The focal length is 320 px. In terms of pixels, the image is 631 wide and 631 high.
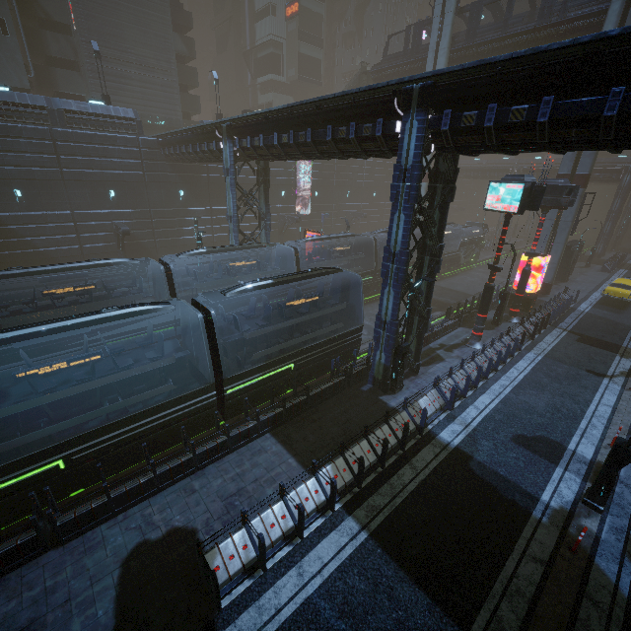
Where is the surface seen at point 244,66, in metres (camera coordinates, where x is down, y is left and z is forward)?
(-45.22, 12.98, 57.31)

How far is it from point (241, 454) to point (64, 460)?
5.13 m

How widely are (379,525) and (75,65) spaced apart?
49316 mm

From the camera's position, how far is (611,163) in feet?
172

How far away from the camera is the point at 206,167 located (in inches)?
1257

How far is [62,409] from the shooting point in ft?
34.7

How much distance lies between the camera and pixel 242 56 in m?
57.1

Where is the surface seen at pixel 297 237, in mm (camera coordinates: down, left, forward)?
(-10543, 2453, 42438)

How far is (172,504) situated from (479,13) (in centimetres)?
4260

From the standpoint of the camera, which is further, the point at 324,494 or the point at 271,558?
the point at 324,494

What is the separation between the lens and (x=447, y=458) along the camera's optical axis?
37.4 ft

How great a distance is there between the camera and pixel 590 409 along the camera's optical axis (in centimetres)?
1422

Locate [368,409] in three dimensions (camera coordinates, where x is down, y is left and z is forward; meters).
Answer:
(4.09, -2.29, 13.70)

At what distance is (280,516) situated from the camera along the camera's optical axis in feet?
28.5

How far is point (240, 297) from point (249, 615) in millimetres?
17035

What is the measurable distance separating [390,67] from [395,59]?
0.83 meters

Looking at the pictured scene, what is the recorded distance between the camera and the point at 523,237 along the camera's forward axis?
204 feet

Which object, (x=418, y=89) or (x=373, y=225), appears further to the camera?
(x=373, y=225)

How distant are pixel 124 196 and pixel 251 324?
75.7 feet

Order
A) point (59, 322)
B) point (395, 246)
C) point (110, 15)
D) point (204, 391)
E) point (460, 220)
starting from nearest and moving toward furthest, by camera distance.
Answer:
1. point (59, 322)
2. point (204, 391)
3. point (395, 246)
4. point (110, 15)
5. point (460, 220)

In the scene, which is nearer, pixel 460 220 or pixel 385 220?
pixel 385 220

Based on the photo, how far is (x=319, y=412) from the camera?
1341 centimetres

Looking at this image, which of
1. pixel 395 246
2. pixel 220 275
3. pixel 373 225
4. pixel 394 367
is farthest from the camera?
pixel 373 225
